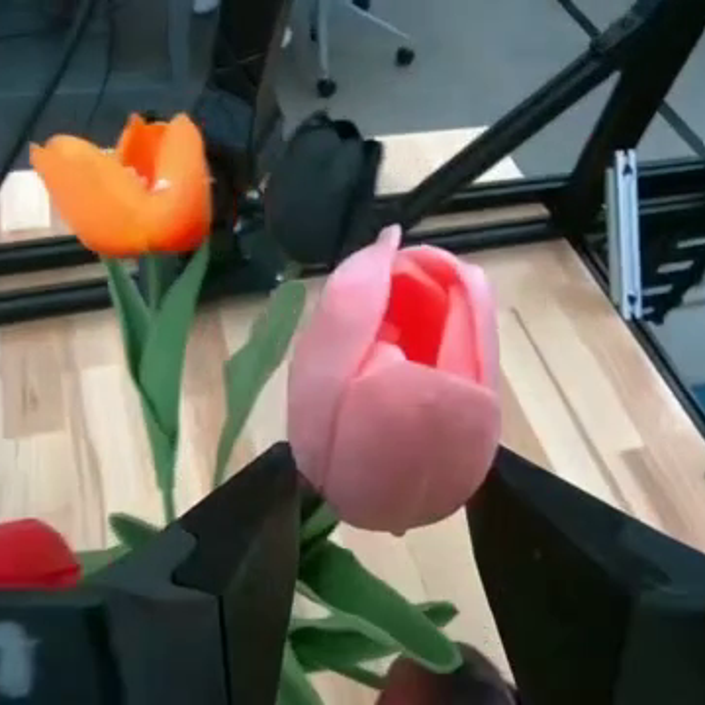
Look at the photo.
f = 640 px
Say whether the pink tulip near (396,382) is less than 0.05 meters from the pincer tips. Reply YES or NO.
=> YES
